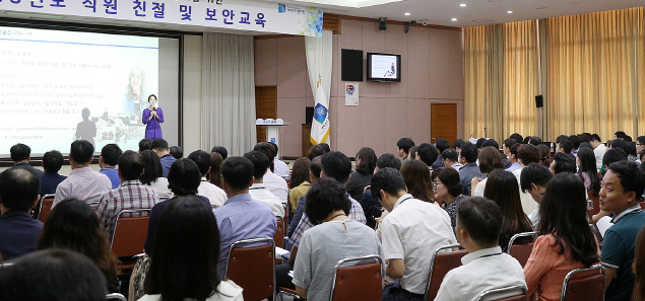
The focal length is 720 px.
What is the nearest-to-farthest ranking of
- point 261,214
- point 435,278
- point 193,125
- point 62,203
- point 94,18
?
1. point 62,203
2. point 435,278
3. point 261,214
4. point 94,18
5. point 193,125

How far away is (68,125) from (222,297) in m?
11.7

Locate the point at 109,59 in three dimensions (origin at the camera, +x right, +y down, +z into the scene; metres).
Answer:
(-4.01, -1.72, 13.90)

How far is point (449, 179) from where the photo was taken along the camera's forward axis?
215 inches

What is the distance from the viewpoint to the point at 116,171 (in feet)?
24.7

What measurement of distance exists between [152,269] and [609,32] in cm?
1477

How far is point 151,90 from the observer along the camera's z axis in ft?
47.8

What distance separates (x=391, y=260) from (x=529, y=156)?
411 centimetres

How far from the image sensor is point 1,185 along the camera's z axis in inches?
148

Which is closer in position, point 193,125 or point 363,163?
point 363,163

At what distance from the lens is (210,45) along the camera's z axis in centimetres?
1540

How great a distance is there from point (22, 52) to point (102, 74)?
1.43 meters

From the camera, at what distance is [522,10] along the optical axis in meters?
14.9

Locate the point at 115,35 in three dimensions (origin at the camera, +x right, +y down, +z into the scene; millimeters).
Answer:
(-3923, -2174, 14005)

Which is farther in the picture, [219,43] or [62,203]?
[219,43]

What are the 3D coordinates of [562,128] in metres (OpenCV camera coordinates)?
(5.47, -0.51, 16.11)

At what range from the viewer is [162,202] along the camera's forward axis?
502 centimetres

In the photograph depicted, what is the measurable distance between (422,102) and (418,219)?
13001 millimetres

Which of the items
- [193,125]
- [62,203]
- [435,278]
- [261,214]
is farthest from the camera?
[193,125]

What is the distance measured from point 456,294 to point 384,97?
13.5 metres

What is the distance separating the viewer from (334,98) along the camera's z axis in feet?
50.6

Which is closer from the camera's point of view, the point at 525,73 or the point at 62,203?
the point at 62,203

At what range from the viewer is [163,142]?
892 cm
